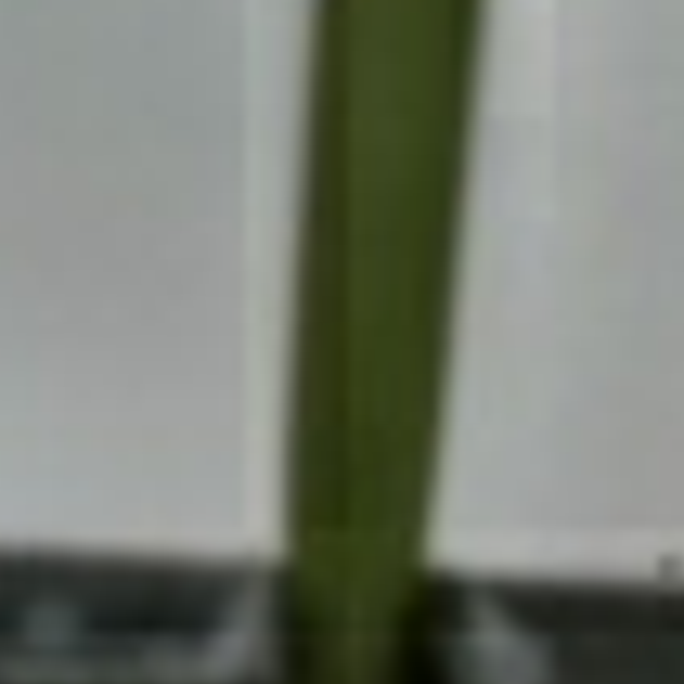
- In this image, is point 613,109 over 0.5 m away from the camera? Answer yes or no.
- No
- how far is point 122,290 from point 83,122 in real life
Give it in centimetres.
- Taking depth into account, point 83,122 and point 122,290 are 2.4 cm apart.
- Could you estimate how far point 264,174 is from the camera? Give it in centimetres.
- Point 264,174 appears at a camera distance of 27.0 cm.
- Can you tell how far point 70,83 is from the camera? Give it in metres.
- The distance between the lens and point 70,83 is 0.265 m.
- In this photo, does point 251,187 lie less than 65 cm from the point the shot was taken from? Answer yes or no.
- Yes
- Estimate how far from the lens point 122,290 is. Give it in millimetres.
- From the lens, point 122,290 is about 275 mm away.
